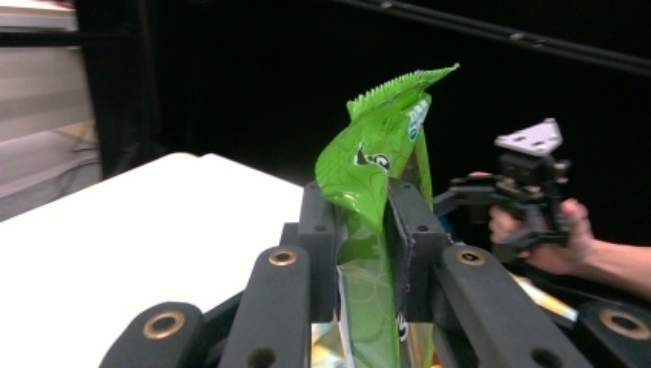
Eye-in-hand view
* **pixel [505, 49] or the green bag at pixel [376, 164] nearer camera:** The green bag at pixel [376, 164]
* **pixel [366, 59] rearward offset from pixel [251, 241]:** 29.2 in
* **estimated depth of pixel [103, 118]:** 50.3 in
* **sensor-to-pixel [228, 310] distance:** 2.6 in
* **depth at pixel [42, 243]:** 15.0 in
